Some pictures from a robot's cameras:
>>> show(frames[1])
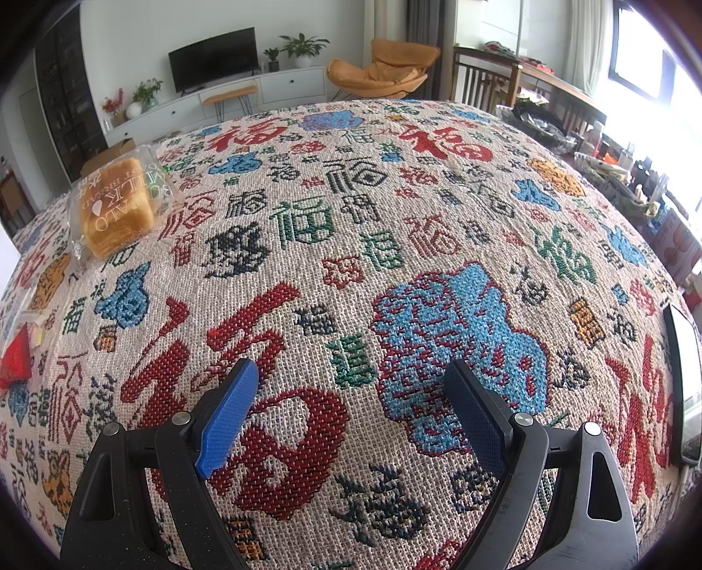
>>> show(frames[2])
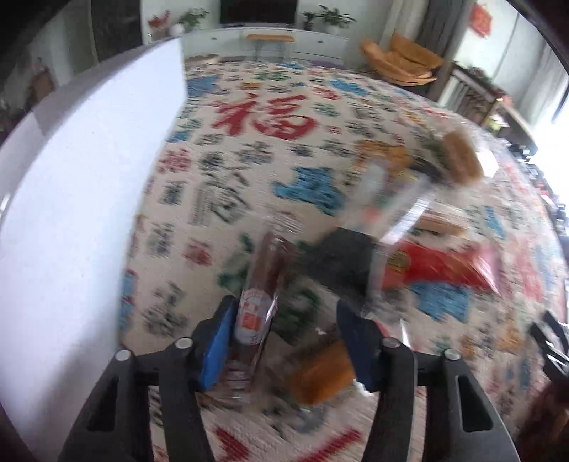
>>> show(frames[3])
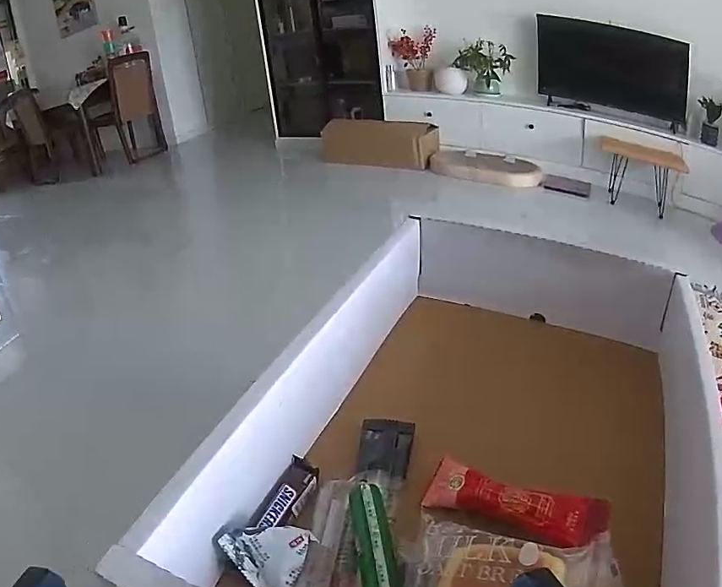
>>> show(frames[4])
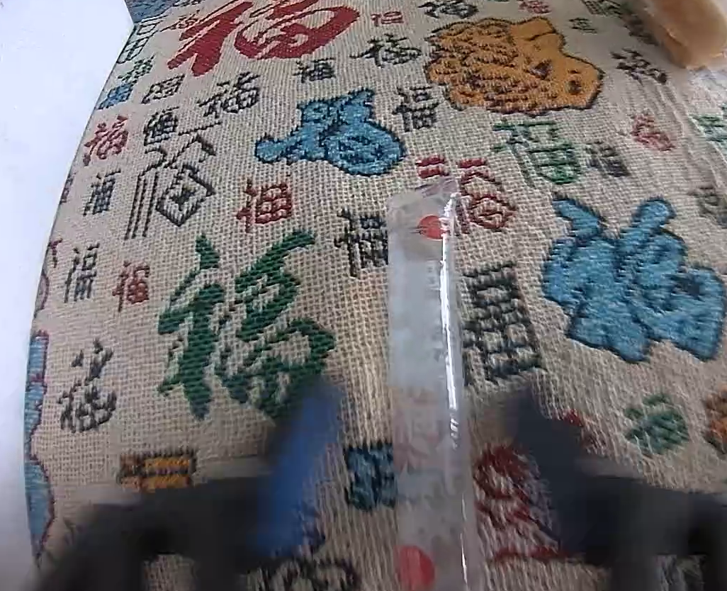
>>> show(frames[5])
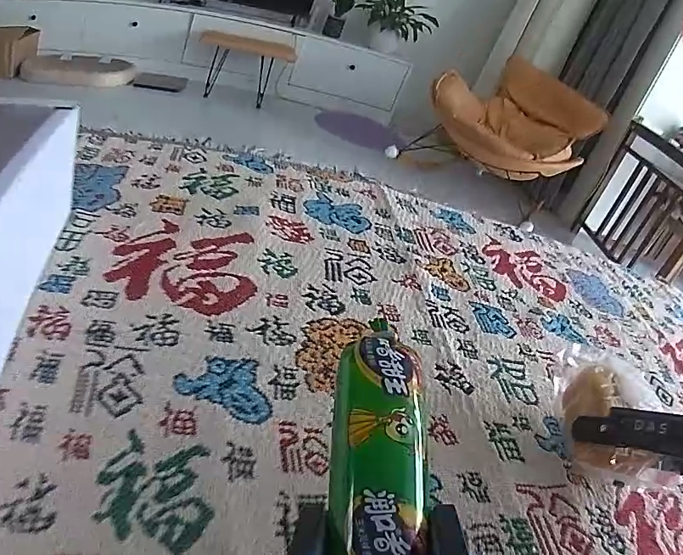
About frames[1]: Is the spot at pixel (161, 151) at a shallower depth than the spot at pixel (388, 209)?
no

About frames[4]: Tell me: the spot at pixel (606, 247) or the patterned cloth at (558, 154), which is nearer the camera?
Of the spot at pixel (606, 247) and the patterned cloth at (558, 154), the one in front from the camera's view is the spot at pixel (606, 247).

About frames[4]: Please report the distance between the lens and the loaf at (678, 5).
The depth at the loaf at (678, 5) is 6 inches.

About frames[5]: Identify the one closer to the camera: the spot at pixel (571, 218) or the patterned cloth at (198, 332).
Of the spot at pixel (571, 218) and the patterned cloth at (198, 332), the shallower in depth is the patterned cloth at (198, 332).

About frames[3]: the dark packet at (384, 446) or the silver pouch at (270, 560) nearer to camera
Measured from the camera, the closer of the dark packet at (384, 446) and the silver pouch at (270, 560) is the silver pouch.

